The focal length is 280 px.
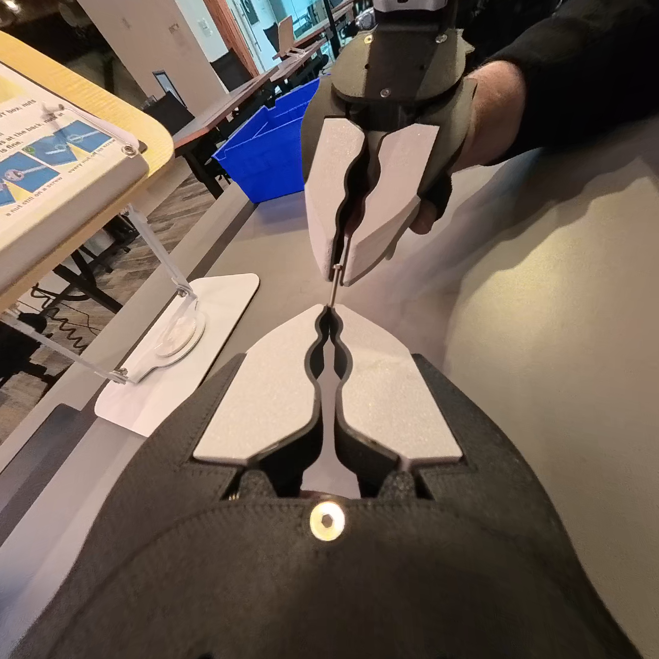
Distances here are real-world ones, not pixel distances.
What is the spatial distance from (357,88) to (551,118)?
0.211 metres

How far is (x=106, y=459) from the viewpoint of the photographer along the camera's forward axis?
28.4 centimetres

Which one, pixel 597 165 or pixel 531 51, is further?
pixel 597 165

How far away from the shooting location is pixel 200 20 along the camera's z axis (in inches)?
195.63

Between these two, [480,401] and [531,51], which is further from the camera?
[531,51]

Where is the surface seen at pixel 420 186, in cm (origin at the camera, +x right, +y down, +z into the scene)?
(4.5, -7.1, 13.7)

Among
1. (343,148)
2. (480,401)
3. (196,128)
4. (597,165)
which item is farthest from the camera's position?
(196,128)

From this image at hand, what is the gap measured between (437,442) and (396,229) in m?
0.106

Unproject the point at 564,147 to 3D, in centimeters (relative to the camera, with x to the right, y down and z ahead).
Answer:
(24.3, -18.8, 28.5)

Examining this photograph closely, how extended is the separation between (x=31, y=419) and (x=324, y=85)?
0.560 metres

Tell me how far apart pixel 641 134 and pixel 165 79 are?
367.7cm

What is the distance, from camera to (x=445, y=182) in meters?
0.160

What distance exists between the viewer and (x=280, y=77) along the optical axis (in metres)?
2.426

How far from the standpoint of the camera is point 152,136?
294 mm

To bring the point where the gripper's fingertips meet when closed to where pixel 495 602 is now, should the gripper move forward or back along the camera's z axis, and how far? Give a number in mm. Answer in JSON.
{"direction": "back", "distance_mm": 102}

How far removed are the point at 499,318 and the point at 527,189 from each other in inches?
6.33

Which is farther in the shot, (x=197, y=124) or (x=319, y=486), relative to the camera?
(x=197, y=124)

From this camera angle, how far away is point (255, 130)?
0.569 metres

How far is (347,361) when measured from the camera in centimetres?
9.2

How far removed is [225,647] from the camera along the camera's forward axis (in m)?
0.037

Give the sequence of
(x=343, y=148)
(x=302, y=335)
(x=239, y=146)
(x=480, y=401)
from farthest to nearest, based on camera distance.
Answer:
(x=239, y=146)
(x=480, y=401)
(x=343, y=148)
(x=302, y=335)

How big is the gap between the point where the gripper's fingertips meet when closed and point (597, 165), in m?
0.301

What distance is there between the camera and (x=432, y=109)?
14.5cm

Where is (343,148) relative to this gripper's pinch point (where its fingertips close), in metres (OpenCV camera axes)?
(0.008, -0.089, 0.008)

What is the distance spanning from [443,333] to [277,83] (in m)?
3.180

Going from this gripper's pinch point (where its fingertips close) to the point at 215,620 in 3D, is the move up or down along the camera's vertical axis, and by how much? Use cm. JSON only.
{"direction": "down", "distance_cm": 5.1}

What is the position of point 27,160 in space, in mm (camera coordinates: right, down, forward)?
(-259, -145, 237)
